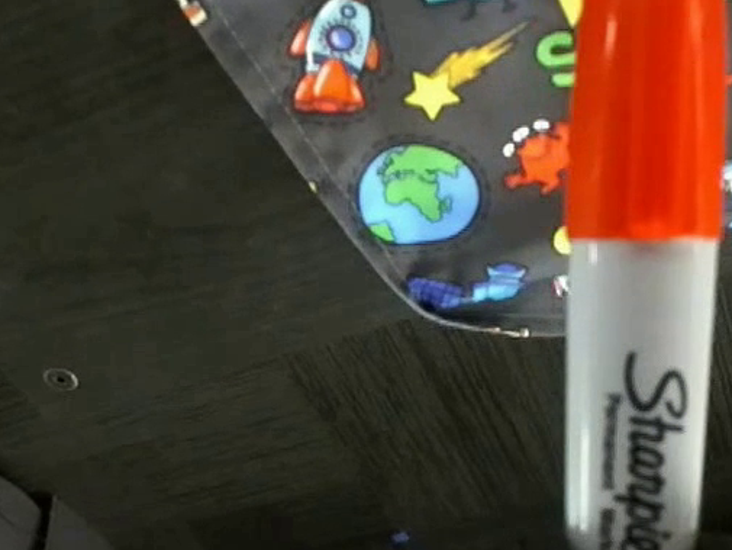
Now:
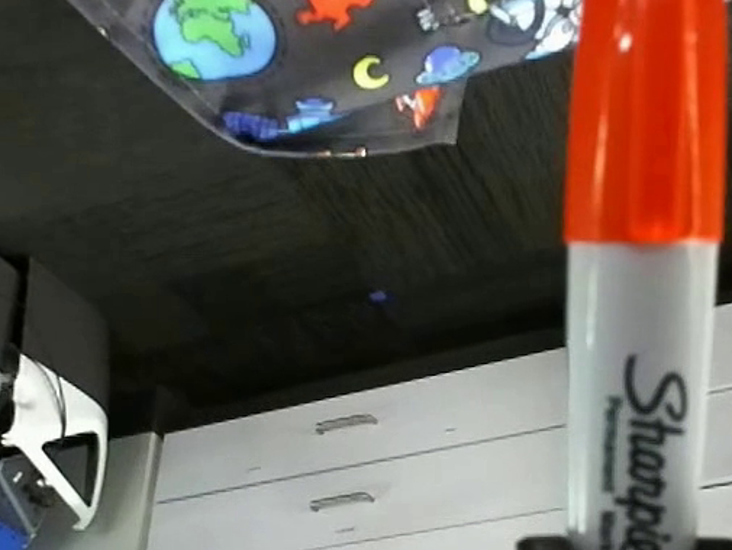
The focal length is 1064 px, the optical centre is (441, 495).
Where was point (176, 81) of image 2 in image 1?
[372, 243]
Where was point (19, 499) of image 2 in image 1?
out of view
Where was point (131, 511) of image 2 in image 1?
out of view
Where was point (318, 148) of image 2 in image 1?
[491, 323]
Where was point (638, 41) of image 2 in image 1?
moved
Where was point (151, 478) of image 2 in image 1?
out of view
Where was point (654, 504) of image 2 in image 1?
moved
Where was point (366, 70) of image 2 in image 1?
[565, 236]
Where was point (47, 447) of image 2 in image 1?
out of view
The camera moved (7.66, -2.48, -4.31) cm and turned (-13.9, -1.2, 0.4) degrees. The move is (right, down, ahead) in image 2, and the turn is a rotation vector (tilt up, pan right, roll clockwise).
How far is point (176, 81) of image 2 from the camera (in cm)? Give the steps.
In image 1: (372, 243)
Lens distortion: small
With the camera's turn undone = (372, 243) rotated by (13.9, 1.2, -0.4) degrees = (386, -51)
Disparity in x = 386 − 176 = 210 px
Pixels from centre = 386 − 441 = -55 px
Depth = (focal length × move right − pixels from centre × move ahead) ÷ disparity = (1064 × 7.66 − (-55) × (-4.31)) ÷ 210 = (8150.24 − 237.05) ÷ 210 = 7913.19 ÷ 210 = 37.7 cm
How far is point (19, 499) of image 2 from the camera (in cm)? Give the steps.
In image 1: out of view, so can't triangulate
Depth ≈ 191.6 cm
